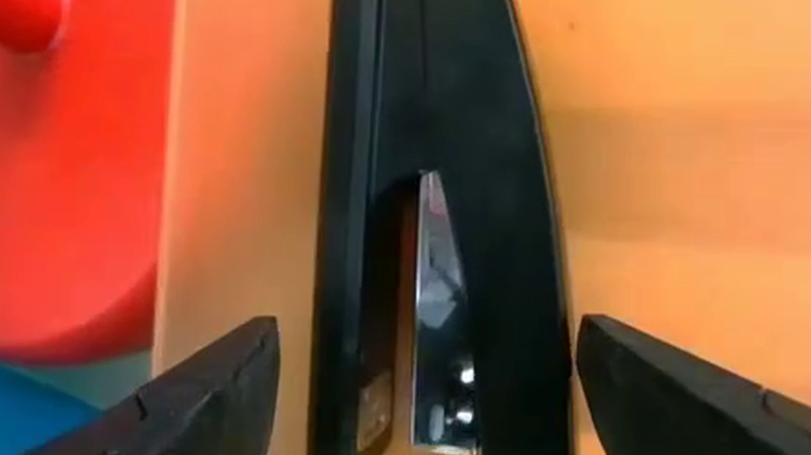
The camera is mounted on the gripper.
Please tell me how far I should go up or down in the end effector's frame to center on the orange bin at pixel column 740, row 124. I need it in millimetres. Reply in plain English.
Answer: Viewed through the wrist-mounted camera, the orange bin at pixel column 740, row 124 is displaced vertically from the gripper's boresight by 34 mm up.
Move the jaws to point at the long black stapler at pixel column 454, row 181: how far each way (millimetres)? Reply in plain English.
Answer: To face the long black stapler at pixel column 454, row 181 head-on, the hand should translate 3 mm to the right and 25 mm up.
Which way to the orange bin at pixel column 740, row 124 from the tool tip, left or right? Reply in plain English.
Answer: Relative to my fingers, the orange bin at pixel column 740, row 124 is on my right.
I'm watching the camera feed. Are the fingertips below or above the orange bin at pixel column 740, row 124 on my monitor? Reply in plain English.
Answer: The fingertips appear below the orange bin at pixel column 740, row 124 in the picture.
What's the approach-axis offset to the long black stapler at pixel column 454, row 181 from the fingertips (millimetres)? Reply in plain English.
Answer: Along where the gripper points, the separation between its tips and the long black stapler at pixel column 454, row 181 is 17 mm.
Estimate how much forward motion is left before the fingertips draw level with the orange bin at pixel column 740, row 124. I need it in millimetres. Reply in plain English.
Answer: Depth-wise, along the approach, the orange bin at pixel column 740, row 124 lies in front of the fingers by 30 mm.
